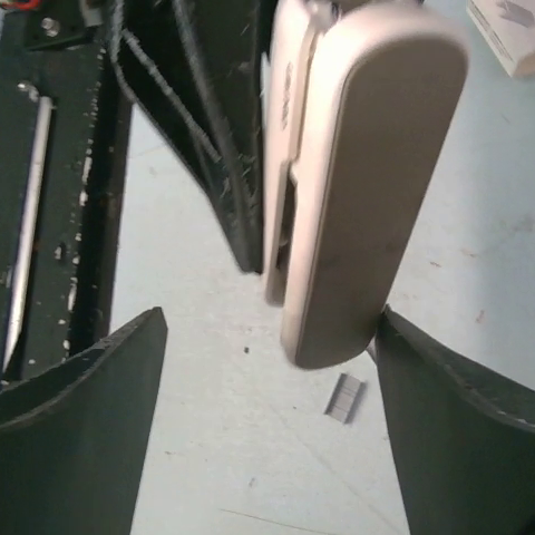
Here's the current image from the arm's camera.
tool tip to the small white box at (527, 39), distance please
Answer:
approx. 224 millimeters
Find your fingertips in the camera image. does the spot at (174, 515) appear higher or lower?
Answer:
lower
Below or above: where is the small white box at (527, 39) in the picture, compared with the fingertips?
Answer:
above
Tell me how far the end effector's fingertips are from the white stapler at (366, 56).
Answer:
approx. 89 millimeters
